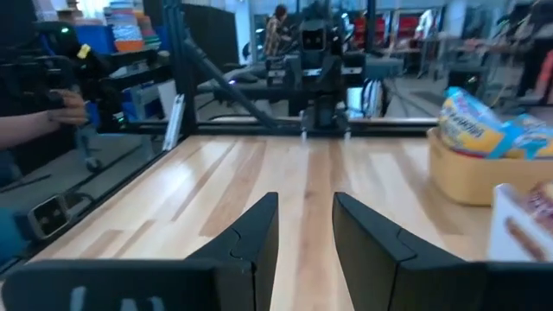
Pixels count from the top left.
**Question:** From the wrist camera view, how far is the yellow-and-blue noodle packet at column 477, row 135 from the fingertips? No need to be exact.
**Answer:** roughly 0.38 meters

